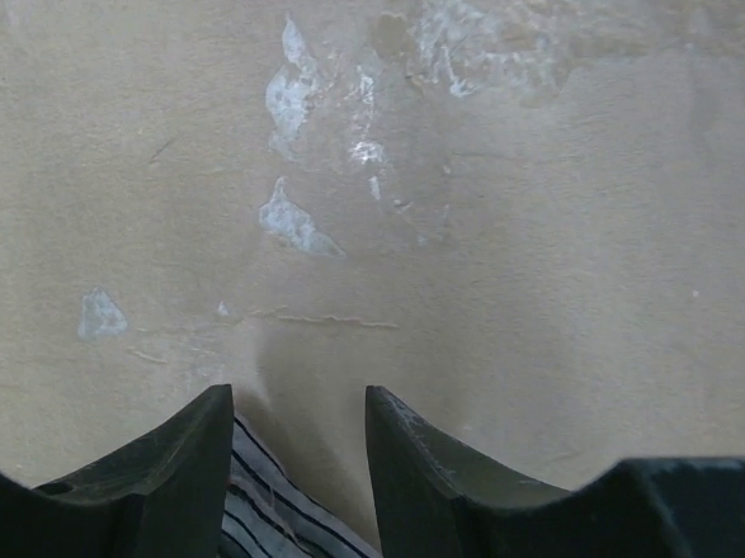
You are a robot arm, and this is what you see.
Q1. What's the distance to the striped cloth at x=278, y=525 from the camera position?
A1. 166 millimeters

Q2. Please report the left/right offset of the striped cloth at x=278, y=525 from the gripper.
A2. 6 millimeters to the left

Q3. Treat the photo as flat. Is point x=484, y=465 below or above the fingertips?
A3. below

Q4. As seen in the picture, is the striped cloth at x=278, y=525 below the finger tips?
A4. yes

